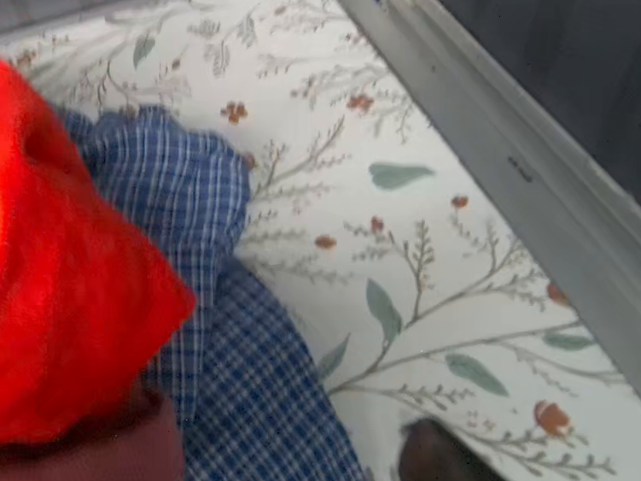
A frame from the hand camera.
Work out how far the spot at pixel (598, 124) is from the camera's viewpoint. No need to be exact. 15 in.
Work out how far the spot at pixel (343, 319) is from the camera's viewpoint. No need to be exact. 11 in.
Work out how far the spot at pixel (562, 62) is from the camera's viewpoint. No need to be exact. 16 in.
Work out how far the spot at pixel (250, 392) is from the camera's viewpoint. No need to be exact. 9 in.
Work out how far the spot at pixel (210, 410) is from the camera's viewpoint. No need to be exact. 9 in.
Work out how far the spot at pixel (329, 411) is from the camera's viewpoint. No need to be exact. 10 in.
